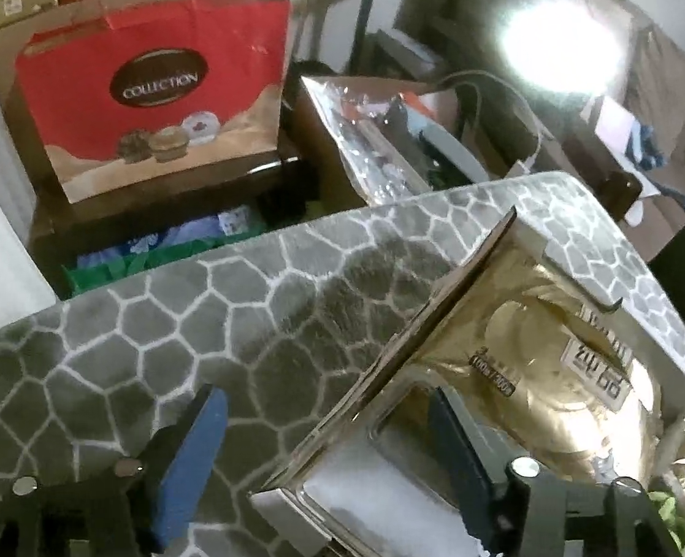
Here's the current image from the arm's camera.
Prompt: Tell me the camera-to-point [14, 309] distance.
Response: about 0.295 m

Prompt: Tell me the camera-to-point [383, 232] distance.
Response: about 0.241 m

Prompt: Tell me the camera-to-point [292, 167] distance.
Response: about 0.562 m

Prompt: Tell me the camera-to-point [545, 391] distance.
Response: about 0.121 m

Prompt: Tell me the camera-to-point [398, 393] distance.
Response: about 0.137 m

